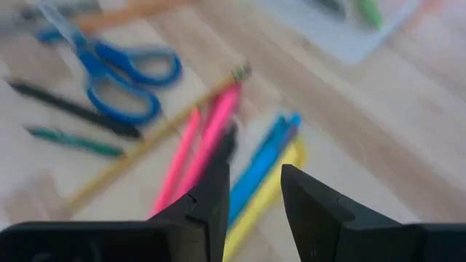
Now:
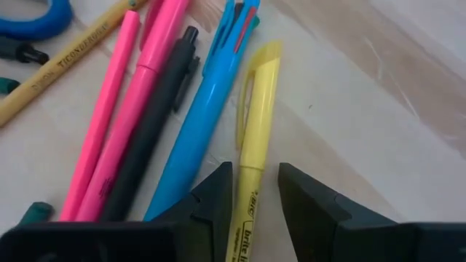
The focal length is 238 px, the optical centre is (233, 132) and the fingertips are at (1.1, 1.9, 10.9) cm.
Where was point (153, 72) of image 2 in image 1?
[209, 152]
